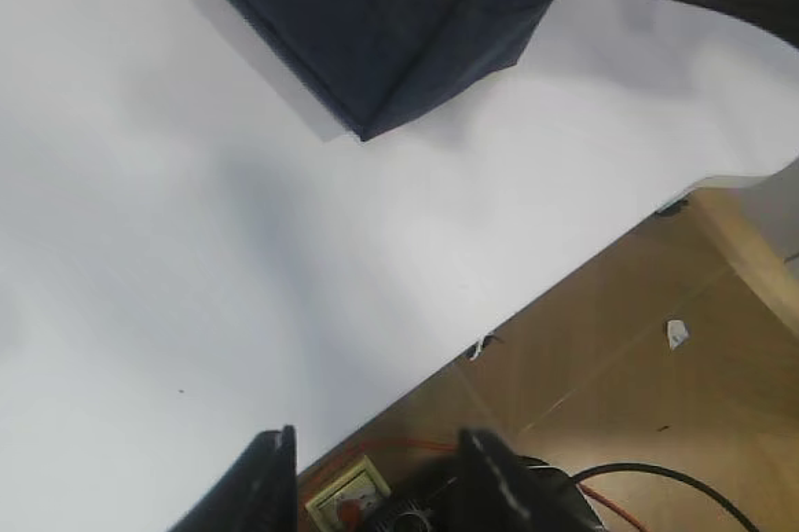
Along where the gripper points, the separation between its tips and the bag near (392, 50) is 21 centimetres.
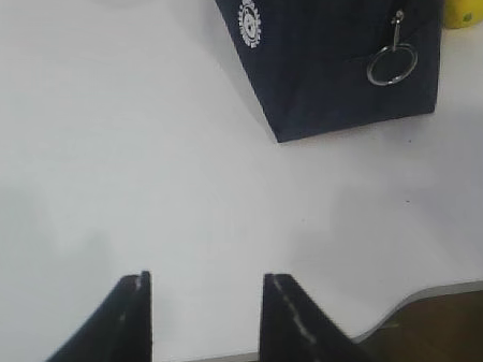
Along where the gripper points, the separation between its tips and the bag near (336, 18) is 21 centimetres.
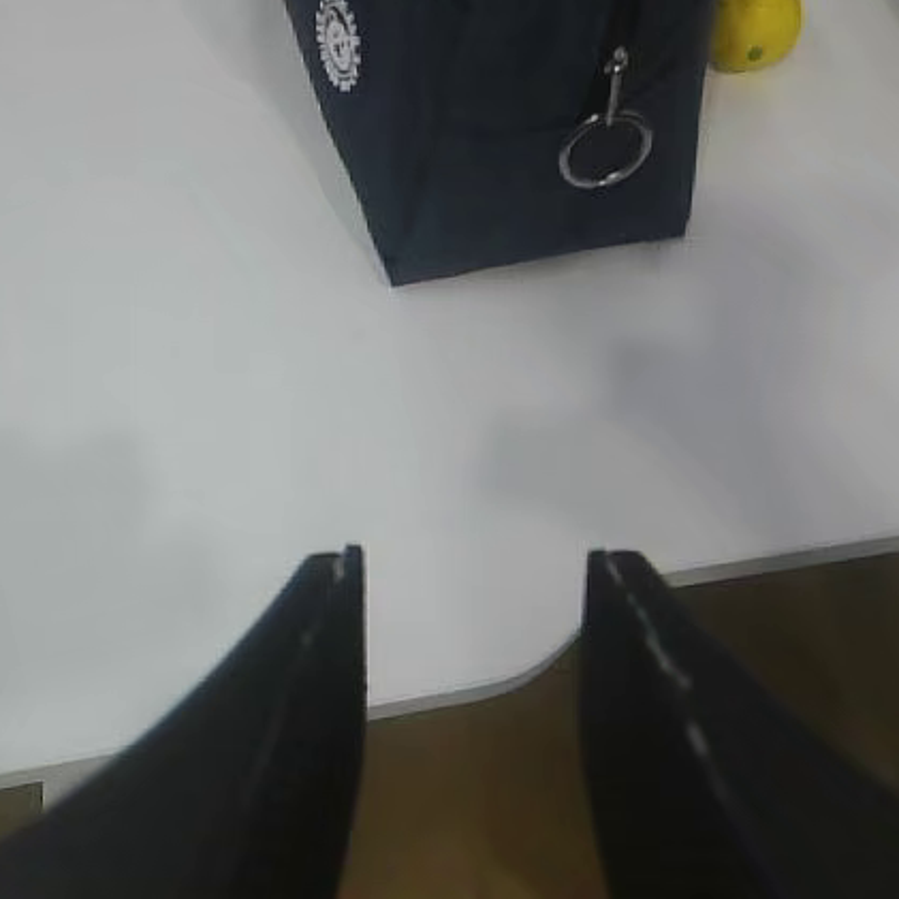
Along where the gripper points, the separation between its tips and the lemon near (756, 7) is 35 centimetres.
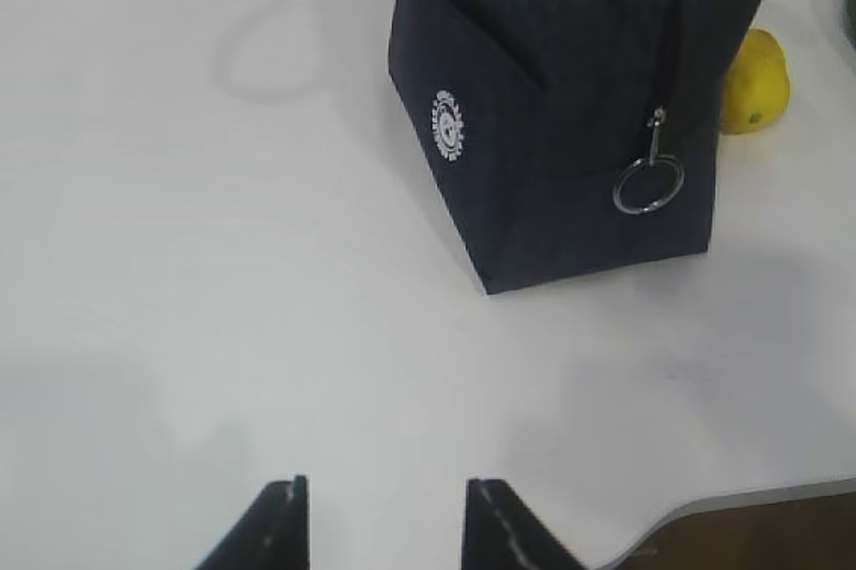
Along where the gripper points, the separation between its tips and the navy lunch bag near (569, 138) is 21 centimetres.
